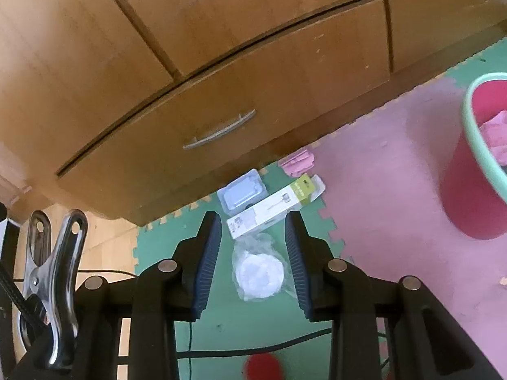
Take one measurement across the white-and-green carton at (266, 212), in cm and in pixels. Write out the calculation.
Physical size ≈ 24.0 cm
Edge pixels: (230, 234), (321, 180)
Size in the image = √((321 − 230)² + (234 − 180)²) = 106 px
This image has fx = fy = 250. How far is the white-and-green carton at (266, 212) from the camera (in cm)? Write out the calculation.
Distance from the camera = focal length × physical size / size in the image = 250 × 24.0 / 106 = 56.6 cm
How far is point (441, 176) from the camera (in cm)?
44.9
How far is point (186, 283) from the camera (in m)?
0.073
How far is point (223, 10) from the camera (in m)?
0.318
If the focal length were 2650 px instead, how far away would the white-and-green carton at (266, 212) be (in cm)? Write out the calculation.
Distance from the camera = focal length × physical size / size in the image = 2650 × 24.0 / 106 = 600.0 cm
